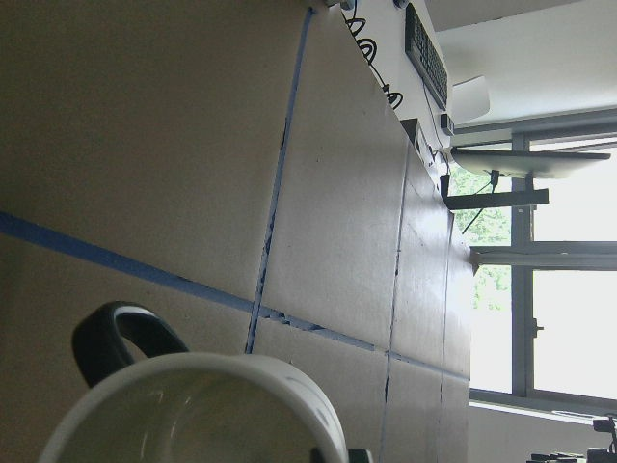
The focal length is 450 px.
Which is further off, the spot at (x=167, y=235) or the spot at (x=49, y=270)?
The spot at (x=167, y=235)
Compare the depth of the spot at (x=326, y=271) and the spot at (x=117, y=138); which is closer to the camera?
The spot at (x=117, y=138)
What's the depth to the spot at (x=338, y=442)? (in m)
0.148 metres
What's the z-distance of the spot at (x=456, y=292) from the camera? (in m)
1.241 metres
